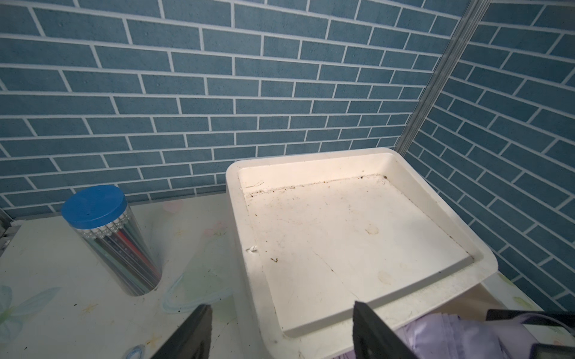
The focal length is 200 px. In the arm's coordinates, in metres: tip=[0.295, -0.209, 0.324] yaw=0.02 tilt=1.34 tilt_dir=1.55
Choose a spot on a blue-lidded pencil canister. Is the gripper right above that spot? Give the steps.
Blue-lidded pencil canister: at (96, 211)
Where the gripper would land: (266, 350)
Error right in the image: about -0.226 m
Error up in the image: about 0.148 m
Image right, in the arm's axes = (cos(yaw), sin(yaw)) = (cos(0.02), sin(0.02)) = (1.000, 0.020)
Image up, in the arm's axes = (-sin(yaw), cos(yaw)) = (-0.020, 1.000)
Move = error right * image right + error up * image up = -0.226 * (1.000, 0.020) + 0.148 * (-0.020, 1.000) = (-0.229, 0.143) m
Goal = tip + move = (0.295, -0.209) + (-0.229, 0.143) = (0.066, -0.066) m
Length of the move = sqrt((-0.229)^2 + 0.143^2) = 0.270 m
Lined up (within 0.02 m)? 0.270 >= 0.02, so no
